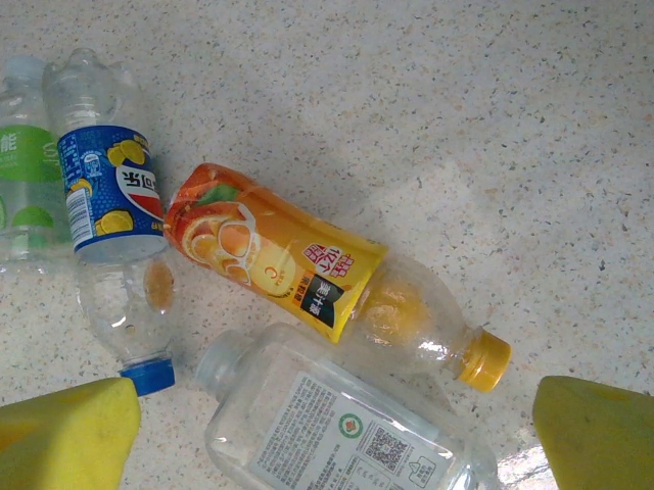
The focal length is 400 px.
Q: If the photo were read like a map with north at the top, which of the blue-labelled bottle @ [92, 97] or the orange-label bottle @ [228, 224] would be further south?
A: the orange-label bottle
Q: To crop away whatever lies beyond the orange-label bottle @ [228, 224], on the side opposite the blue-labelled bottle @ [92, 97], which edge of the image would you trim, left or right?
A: right
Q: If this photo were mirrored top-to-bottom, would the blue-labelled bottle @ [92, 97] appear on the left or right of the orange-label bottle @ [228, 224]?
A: left
